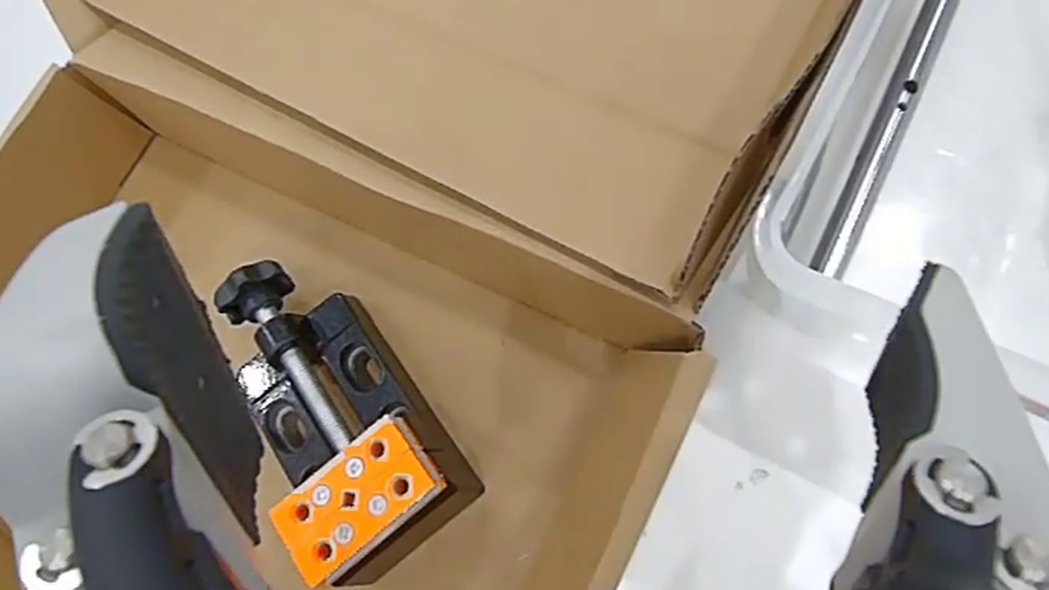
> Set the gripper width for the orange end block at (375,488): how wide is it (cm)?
about 3.3cm
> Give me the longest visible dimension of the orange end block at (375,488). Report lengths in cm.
about 5.8cm
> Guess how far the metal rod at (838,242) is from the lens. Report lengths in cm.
about 28.6cm
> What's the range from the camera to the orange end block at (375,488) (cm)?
about 25.3cm
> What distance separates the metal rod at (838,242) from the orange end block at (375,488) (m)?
about 0.197m
